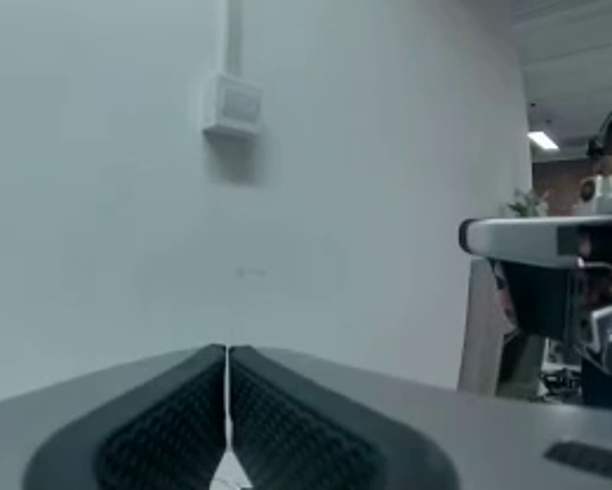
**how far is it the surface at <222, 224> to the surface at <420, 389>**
about 49.2 cm

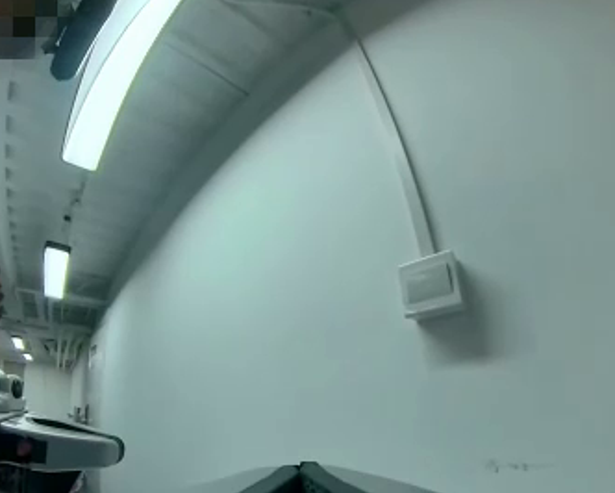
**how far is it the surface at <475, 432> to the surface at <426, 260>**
about 25.4 cm

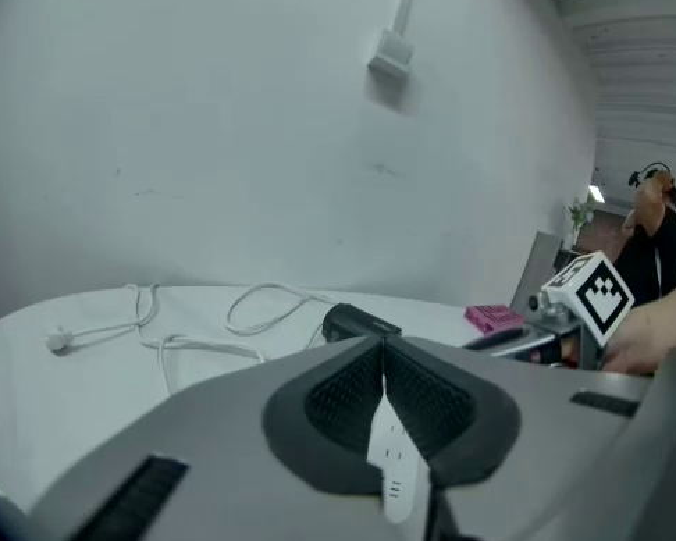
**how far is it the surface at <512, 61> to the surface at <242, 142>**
about 93.6 cm

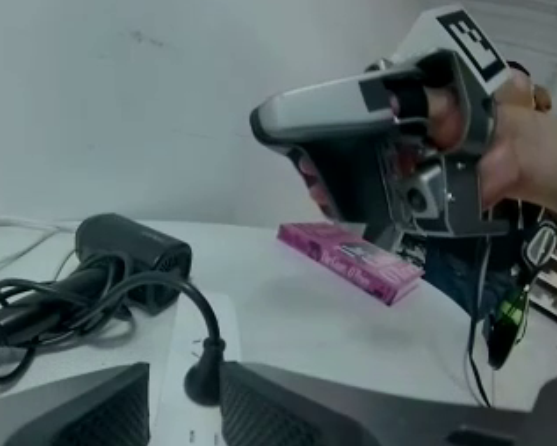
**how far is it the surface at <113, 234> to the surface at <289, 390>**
about 21.3 cm

